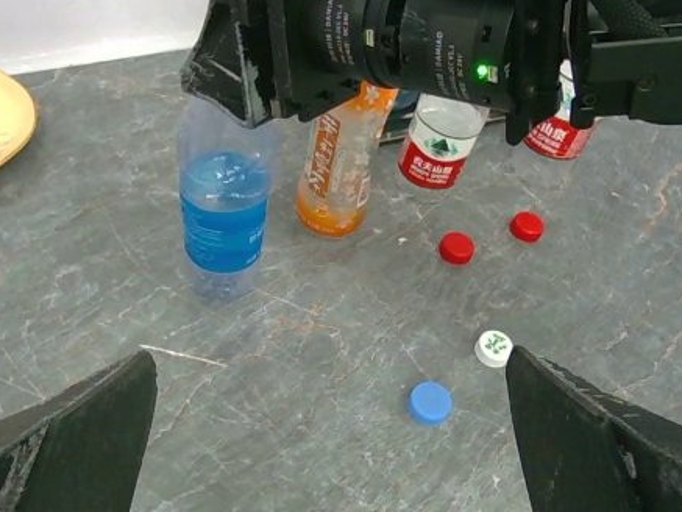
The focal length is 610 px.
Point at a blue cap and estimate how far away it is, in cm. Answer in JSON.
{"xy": [431, 403], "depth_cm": 46.3}
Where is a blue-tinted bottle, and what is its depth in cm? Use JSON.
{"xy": [227, 158], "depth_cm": 38.5}
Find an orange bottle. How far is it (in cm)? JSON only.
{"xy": [334, 186], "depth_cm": 50.5}
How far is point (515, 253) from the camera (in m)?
0.589
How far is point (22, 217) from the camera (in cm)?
52.4
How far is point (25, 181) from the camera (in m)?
0.549
